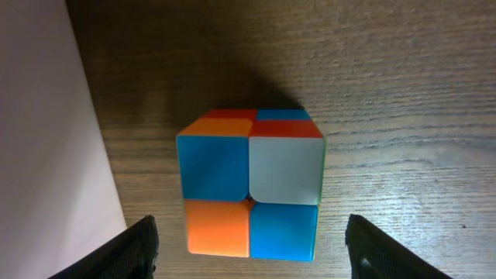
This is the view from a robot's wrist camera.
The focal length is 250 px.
Which ways, and how much each, should the gripper shift so its fingertips land on the colour cube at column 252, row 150?
right by 2 millimetres, then up by 33 millimetres, then forward by 1 millimetre
